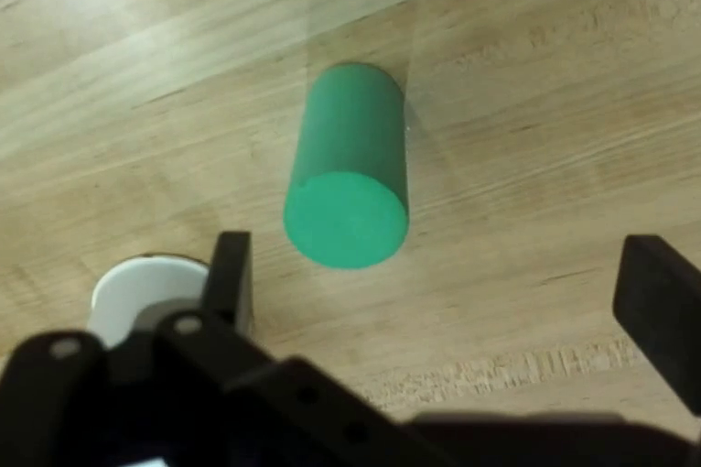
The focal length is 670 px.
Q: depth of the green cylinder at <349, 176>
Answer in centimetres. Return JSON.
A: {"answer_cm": 19.0}
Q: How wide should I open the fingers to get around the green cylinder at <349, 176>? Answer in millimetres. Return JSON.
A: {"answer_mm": 36}
